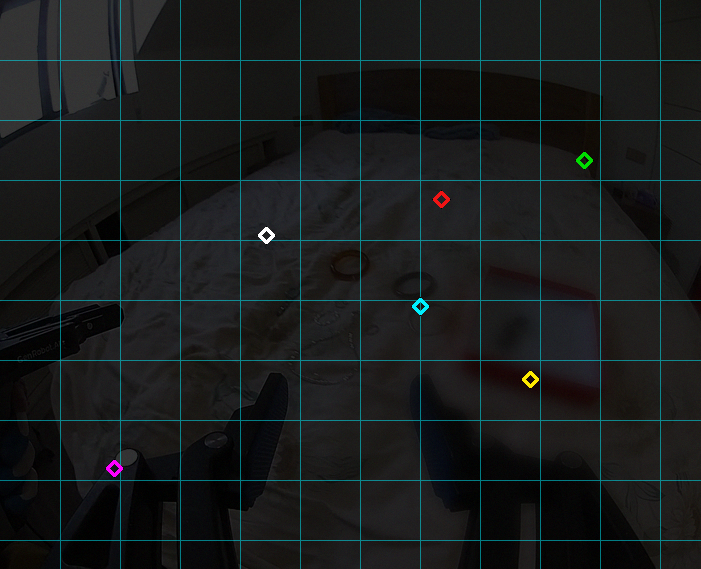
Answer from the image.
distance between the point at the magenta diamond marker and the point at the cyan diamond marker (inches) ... 19
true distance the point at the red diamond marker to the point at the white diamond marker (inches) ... 20
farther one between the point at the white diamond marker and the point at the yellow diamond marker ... point at the white diamond marker
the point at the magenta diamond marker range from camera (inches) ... 2
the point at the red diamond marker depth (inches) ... 34
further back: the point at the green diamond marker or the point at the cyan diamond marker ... point at the green diamond marker
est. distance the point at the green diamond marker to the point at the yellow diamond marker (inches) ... 61
